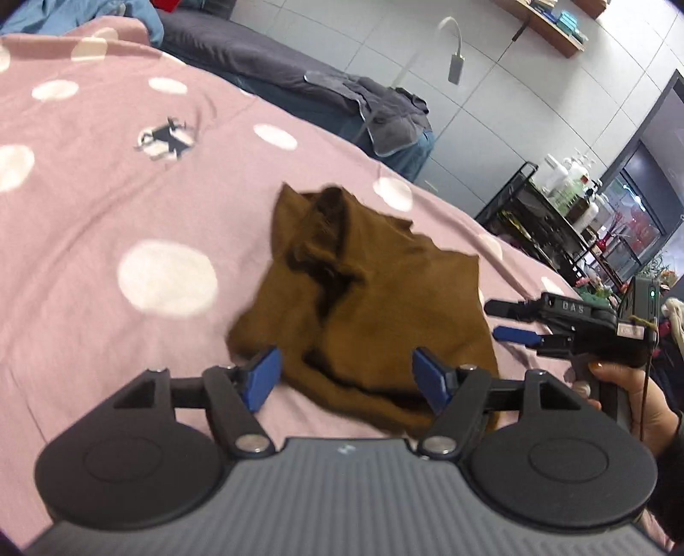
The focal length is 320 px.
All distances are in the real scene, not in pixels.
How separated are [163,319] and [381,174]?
406mm

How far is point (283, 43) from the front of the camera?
1.334m

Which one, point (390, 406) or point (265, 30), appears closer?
point (390, 406)

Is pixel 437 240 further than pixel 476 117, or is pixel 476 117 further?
pixel 476 117

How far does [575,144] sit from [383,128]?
38.75 inches

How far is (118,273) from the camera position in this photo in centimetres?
15.4

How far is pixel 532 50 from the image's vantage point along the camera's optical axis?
3.112ft

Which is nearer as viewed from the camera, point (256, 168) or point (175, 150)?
point (175, 150)

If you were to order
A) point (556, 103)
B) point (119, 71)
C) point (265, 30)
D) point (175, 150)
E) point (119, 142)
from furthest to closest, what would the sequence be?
1. point (265, 30)
2. point (556, 103)
3. point (119, 71)
4. point (175, 150)
5. point (119, 142)

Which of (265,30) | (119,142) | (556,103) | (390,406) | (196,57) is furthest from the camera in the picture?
(265,30)

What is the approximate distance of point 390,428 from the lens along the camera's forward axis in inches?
7.20

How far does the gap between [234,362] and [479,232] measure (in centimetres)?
48.5

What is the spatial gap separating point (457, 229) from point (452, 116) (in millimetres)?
1056

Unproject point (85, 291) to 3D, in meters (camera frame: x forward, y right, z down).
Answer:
(0.133, -0.143, 0.009)

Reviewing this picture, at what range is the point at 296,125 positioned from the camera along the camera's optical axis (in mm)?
475

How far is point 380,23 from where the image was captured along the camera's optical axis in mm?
1151

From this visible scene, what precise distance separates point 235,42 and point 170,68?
0.636 m

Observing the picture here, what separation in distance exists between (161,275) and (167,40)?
1224 mm

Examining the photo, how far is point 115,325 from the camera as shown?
0.440 feet

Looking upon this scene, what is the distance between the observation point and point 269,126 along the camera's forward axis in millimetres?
419

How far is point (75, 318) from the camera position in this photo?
0.120 meters

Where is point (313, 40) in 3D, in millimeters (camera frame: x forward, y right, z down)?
(1290, -157, -1190)

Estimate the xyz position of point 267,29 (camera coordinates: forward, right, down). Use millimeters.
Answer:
(1315, -421, -1343)
